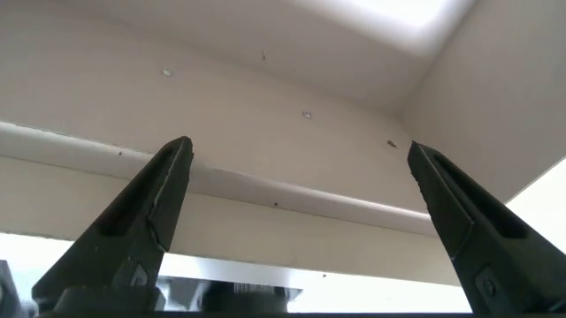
nearer of the surface at (486, 140) and the surface at (480, 254) ... the surface at (480, 254)
nearer of the surface at (464, 132) and the surface at (295, 75) ... the surface at (464, 132)
nearer of the surface at (244, 62) and the surface at (126, 270) ... the surface at (126, 270)
distance camera to the surface at (213, 41) ... 9.2 inches
